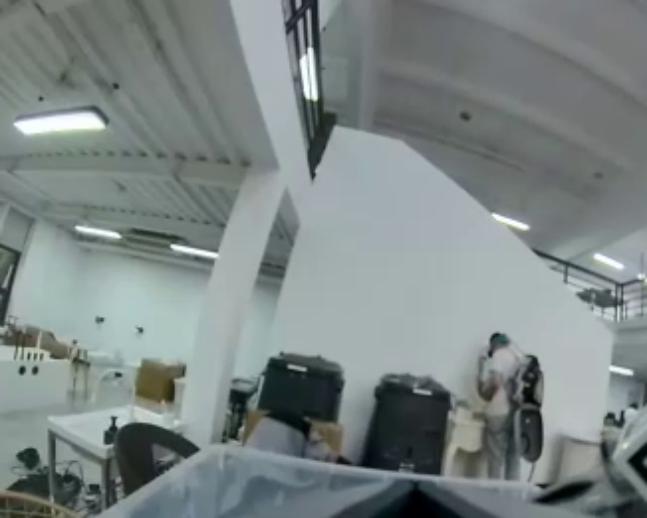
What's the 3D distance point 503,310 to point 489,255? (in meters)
About 0.66m.
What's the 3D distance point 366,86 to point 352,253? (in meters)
About 3.36m.
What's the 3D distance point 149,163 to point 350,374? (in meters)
About 2.96m.
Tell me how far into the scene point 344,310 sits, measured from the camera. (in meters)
About 2.92m.
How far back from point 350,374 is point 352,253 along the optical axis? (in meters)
About 0.41m.
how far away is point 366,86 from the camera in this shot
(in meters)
About 4.88m.
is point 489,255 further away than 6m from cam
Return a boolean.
False
